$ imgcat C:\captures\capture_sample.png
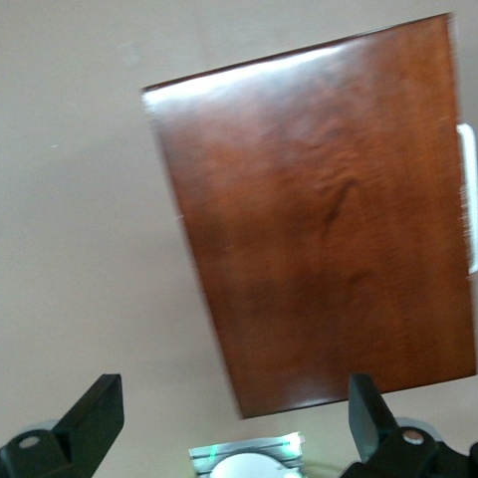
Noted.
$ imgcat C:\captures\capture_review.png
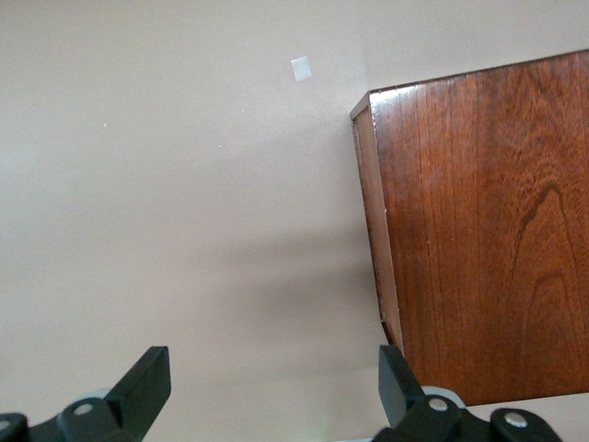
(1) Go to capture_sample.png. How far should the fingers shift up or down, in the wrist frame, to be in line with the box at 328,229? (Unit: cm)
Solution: up by 5.8 cm
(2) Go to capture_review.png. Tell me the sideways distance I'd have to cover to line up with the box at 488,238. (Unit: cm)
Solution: right by 19.6 cm
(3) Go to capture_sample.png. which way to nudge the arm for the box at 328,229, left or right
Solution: right
